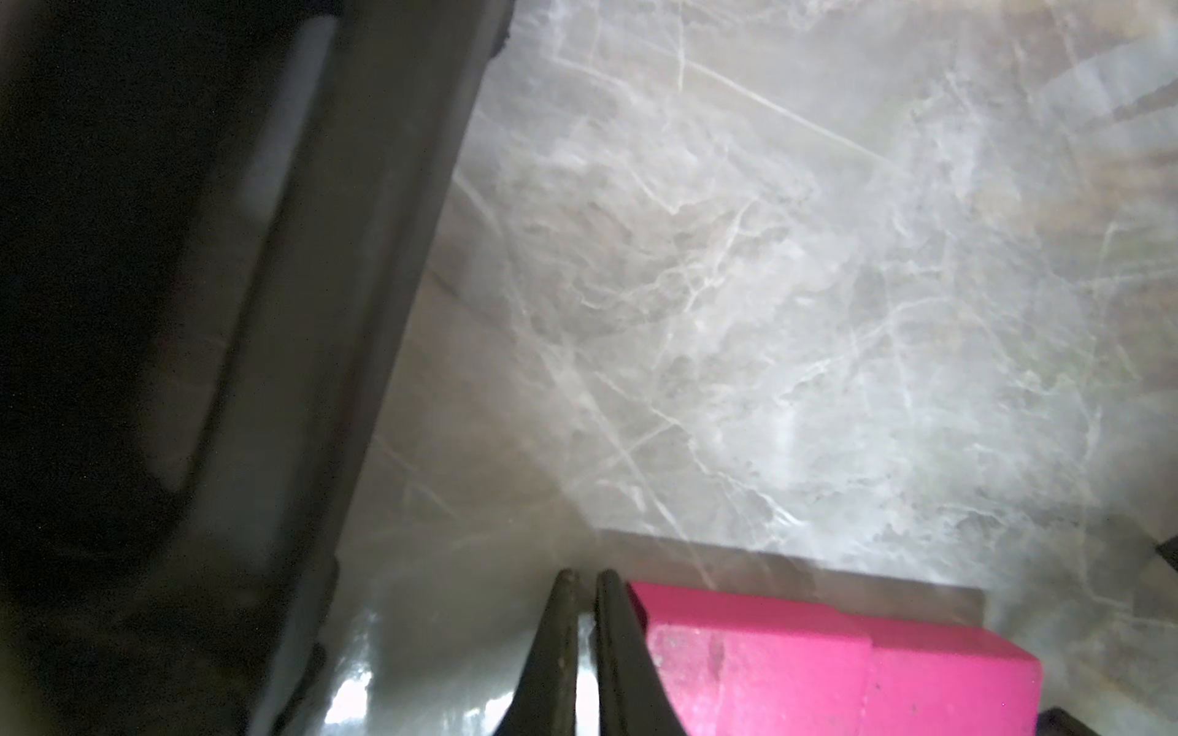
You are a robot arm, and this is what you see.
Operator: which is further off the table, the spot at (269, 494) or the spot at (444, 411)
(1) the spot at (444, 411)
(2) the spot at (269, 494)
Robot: (2)
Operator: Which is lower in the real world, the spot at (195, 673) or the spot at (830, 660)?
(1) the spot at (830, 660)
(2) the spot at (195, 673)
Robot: (1)
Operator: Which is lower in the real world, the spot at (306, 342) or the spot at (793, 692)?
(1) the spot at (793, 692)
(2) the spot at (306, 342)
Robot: (1)
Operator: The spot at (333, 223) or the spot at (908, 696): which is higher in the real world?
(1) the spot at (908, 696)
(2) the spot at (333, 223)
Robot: (2)
